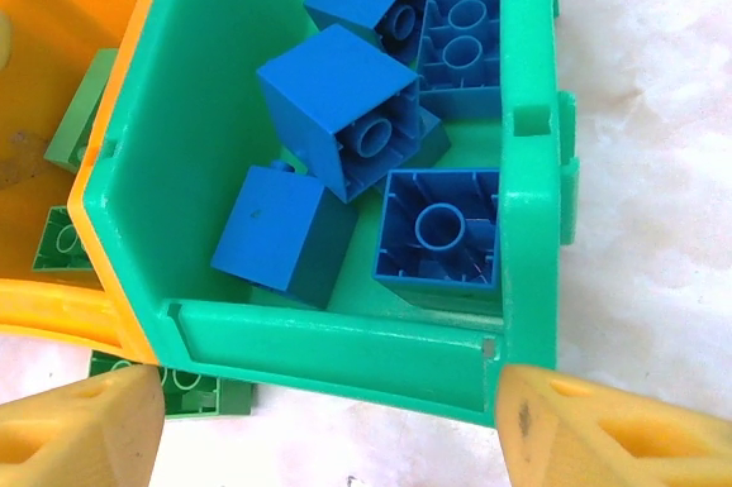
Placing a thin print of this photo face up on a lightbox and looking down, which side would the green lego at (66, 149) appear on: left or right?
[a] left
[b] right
a
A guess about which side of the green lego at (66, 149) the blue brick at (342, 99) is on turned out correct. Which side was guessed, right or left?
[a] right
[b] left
a
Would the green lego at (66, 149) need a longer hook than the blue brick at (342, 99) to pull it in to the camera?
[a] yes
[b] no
a
